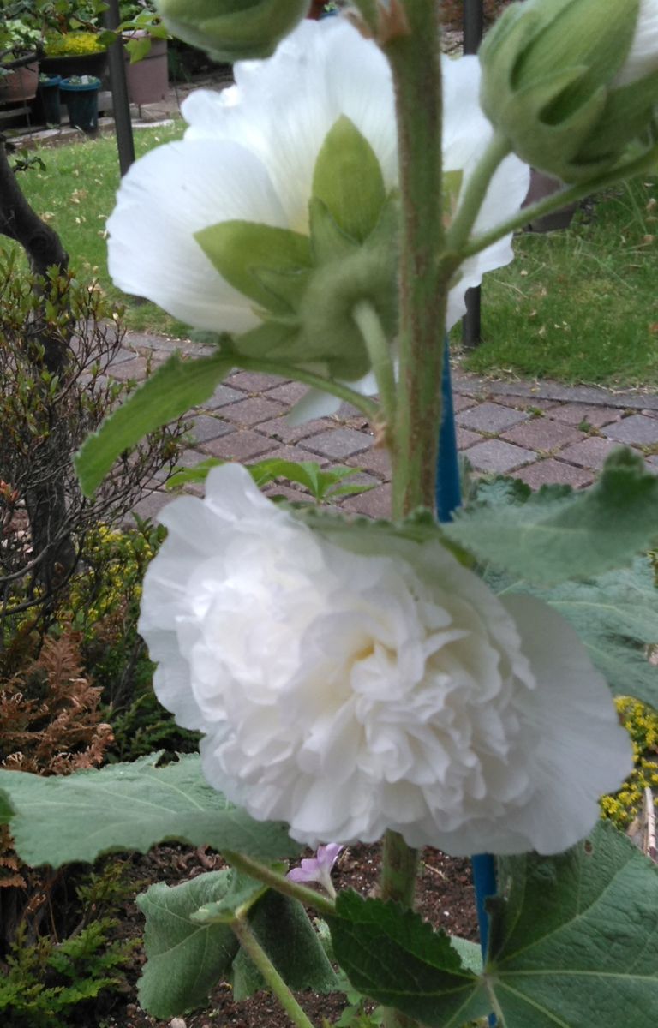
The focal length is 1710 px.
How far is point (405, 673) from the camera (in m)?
0.328
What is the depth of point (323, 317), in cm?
36.8
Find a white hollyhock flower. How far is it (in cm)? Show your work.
Pixel: (373, 683)
Edges: (147, 576), (612, 790)
Apparent size = sqrt((612 - 147)^2 + (790 - 576)^2) = 512 px
True size: about 10.1 cm
Depth = focal length * true size / apparent size = 1710 * 10.1 / 512 = 33.7 cm
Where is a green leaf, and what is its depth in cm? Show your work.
Pixel: (148, 411)
Edges: (78, 471), (220, 354)
Apparent size = sqrt((220 - 78)^2 + (471 - 354)^2) = 184 px
True size: about 4.1 cm
Depth = focal length * true size / apparent size = 1710 * 4.1 / 184 = 38.1 cm
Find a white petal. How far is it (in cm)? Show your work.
Pixel: (566, 730)
Edges: (550, 608), (577, 841)
Apparent size = sqrt((577 - 550)^2 + (841 - 608)^2) = 235 px
True size: about 4.6 cm
Depth = focal length * true size / apparent size = 1710 * 4.6 / 235 = 33.5 cm
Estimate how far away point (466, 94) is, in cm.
37.8
